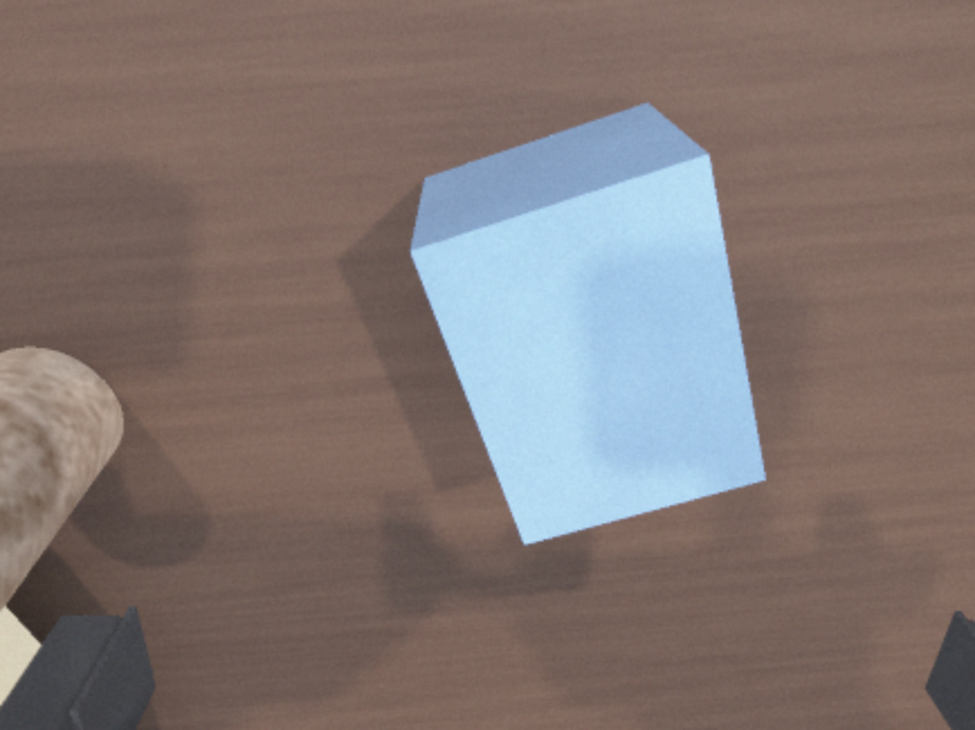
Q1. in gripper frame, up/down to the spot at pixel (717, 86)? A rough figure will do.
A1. 0.06m up

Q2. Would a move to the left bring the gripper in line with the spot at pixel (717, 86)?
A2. no

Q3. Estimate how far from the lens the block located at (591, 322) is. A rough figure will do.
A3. 0.13m

